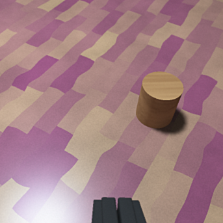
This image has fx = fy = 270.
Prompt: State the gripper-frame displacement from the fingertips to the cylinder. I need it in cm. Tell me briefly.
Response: Looks like 3.0 cm to the right, 2.8 cm up and 6.8 cm forward.

